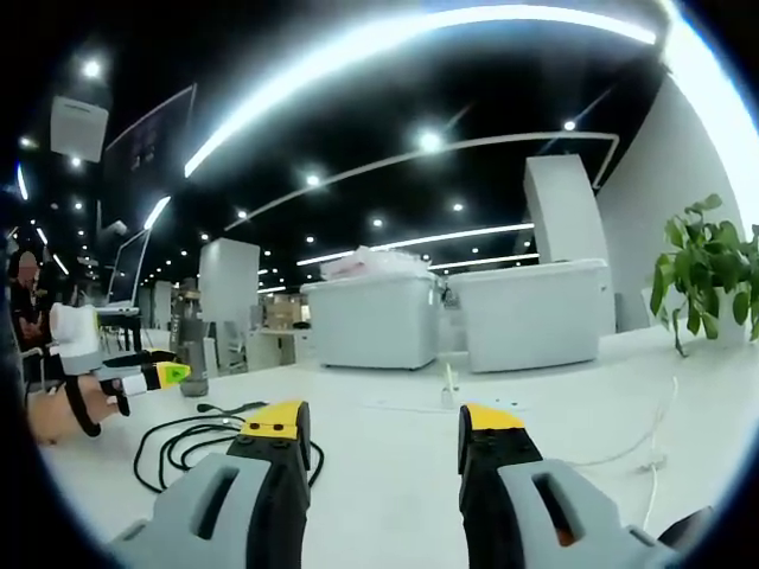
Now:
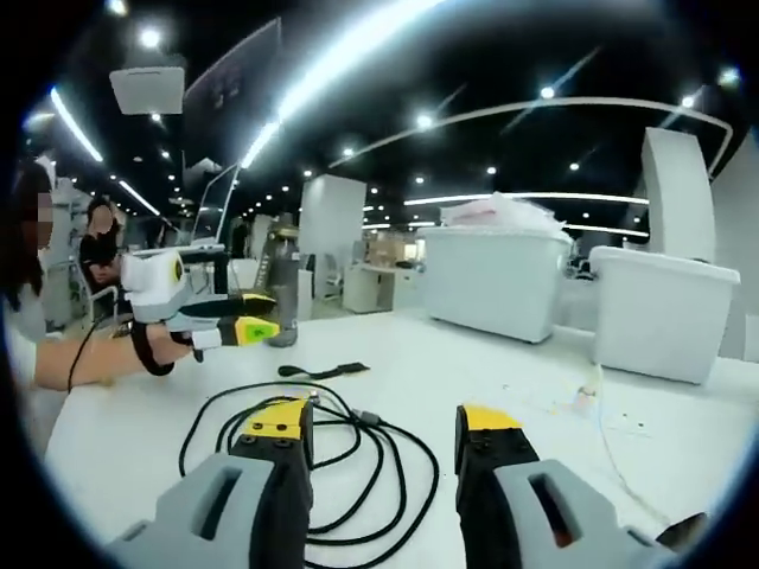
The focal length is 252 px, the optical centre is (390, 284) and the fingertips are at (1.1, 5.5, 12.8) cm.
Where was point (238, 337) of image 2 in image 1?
[160, 379]
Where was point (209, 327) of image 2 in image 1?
[135, 373]
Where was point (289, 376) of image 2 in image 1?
[207, 412]
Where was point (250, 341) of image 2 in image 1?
[170, 383]
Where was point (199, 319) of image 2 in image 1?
[124, 368]
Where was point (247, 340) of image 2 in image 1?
[167, 382]
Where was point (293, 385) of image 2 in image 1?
[212, 419]
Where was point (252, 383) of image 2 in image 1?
[176, 420]
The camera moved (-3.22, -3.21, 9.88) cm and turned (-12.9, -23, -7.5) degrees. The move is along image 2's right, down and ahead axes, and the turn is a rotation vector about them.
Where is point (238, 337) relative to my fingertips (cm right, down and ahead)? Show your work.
Match in image 1: (160, 379)
Lens distortion: too large to triangulate
Estimated depth: about 22.5 cm
Right of the camera: about -16.0 cm
Down from the camera: about 5.5 cm
Offset = (right, down, depth) - fingertips = (-16.0, 5.5, 22.5) - (1.1, 5.5, 12.8) = (-17.1, 0.0, 9.7) cm
Between the fingers? no
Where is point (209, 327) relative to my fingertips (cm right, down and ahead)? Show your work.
Match in image 1: (135, 373)
Lens distortion: too large to triangulate
Estimated depth: about 20.8 cm
Right of the camera: about -18.8 cm
Down from the camera: about 4.4 cm
Offset = (right, down, depth) - fingertips = (-18.8, 4.4, 20.8) - (1.1, 5.5, 12.8) = (-19.9, -1.1, 8.0) cm
Between the fingers? no
